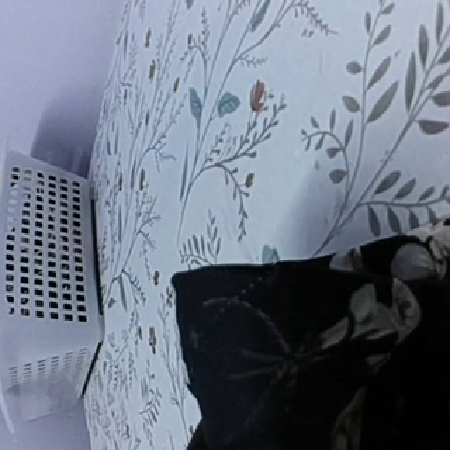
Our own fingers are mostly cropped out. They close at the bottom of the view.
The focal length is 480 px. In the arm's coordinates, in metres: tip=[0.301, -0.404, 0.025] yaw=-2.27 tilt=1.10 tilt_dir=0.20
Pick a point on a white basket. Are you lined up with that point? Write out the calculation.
White basket: at (45, 324)
Where the gripper would land if lowered vertically: (374, 417)
Gap right in the image ≈ -0.353 m
Gap up in the image ≈ -0.017 m, after correcting for the viewing angle (in raw pixels, the point is above the landing spot)
Image right, in the arm's axes = (cos(yaw), sin(yaw)) = (cos(-2.27), sin(-2.27)) = (-0.644, -0.765)
Image up, in the arm's axes = (-sin(yaw), cos(yaw)) = (0.765, -0.644)
Move = gap right × image right + gap up × image up = -0.353 × (-0.644, -0.765) + (-0.017) × (0.765, -0.644) = (0.214, 0.281) m
New position = tip + move = (0.301, -0.404) + (0.214, 0.281) = (0.515, -0.123) m
Length of the move = √(0.214² + 0.281²) = 0.353 m
Lined up (within 0.02 m)? 0.353 ≥ 0.02, so no
